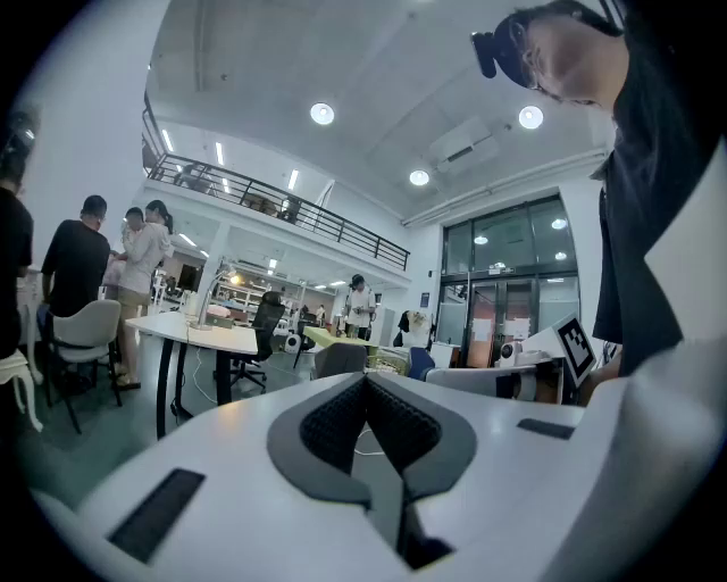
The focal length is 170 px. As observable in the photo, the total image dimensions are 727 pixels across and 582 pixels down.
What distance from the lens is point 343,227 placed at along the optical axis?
4.509 meters

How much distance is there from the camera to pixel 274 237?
3.414m

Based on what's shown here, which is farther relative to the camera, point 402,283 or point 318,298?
point 318,298

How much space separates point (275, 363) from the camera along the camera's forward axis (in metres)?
2.589

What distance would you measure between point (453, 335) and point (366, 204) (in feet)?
15.189

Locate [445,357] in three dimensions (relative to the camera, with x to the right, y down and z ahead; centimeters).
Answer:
(190.6, 155.4, 359.7)

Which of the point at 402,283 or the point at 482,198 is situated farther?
the point at 402,283

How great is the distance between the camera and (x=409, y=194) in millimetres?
5235

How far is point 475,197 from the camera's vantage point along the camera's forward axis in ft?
12.308

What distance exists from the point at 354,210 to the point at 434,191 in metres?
2.595

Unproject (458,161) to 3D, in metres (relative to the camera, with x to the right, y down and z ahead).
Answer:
(2.332, -3.167, 3.309)

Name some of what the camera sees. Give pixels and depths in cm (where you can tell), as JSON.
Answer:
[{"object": "white table", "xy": [187, 331]}, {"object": "black office chair", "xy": [267, 318], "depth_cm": 187.9}, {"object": "small desk lamp", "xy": [207, 302], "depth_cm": 85.0}]

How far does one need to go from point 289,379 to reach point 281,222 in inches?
123.29

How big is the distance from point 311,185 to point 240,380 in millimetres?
6197

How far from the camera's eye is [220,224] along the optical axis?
107.74 inches

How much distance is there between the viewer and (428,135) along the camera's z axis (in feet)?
10.288

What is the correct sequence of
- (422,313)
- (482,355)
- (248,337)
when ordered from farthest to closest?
(422,313) > (482,355) > (248,337)

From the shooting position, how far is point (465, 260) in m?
4.334
